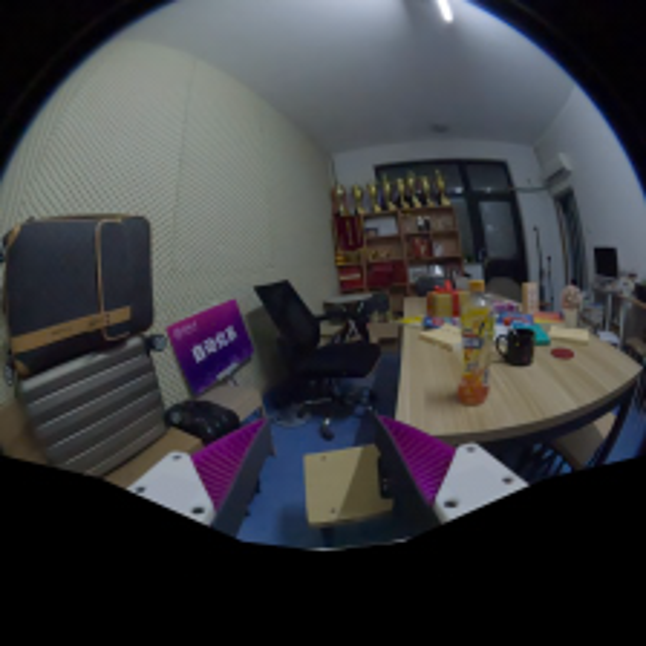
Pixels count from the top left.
Which is the far one, the dark mug at pixel (517, 344) or the purple sign at pixel (211, 344)?
Answer: the purple sign
How long would a straight line from the purple sign at pixel (211, 344) to the dark mug at pixel (517, 344) be? [m]
Answer: 1.43 m
is the drink bottle at pixel (474, 385) nearer to camera compared to pixel (338, 373)
Answer: yep
